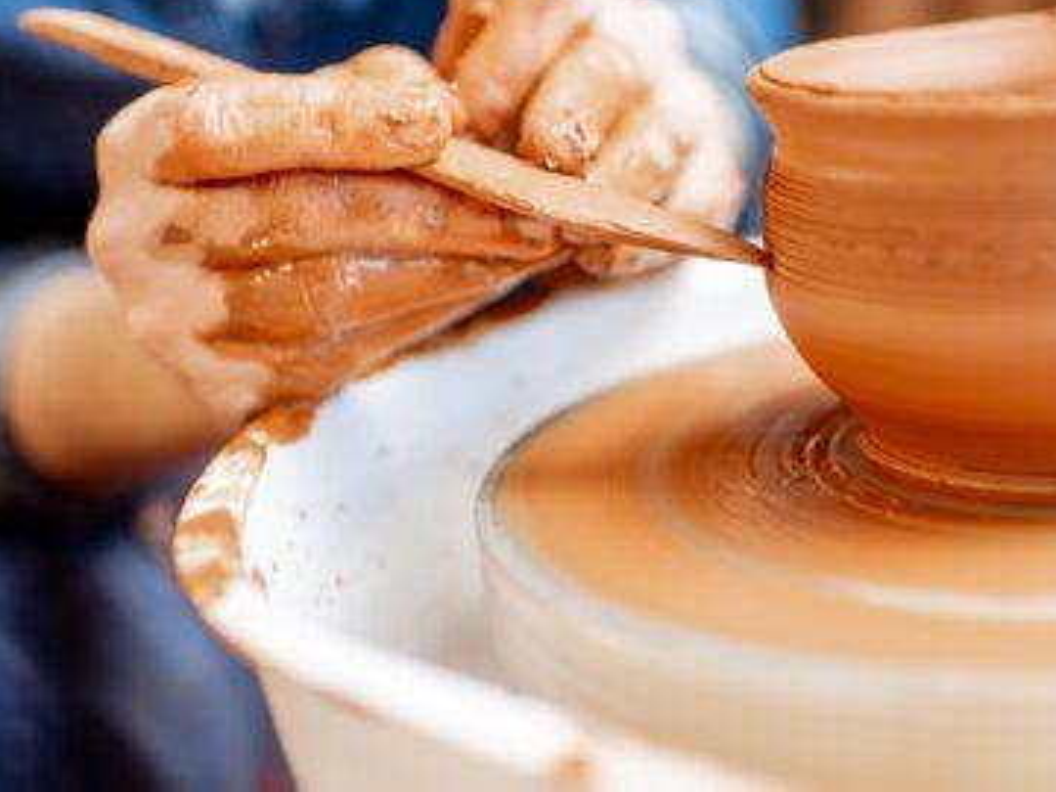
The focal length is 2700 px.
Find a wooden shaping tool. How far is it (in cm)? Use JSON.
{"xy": [447, 168], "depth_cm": 69.3}
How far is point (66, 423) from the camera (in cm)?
85.7
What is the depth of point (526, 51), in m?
0.76
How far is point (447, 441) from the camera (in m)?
0.78
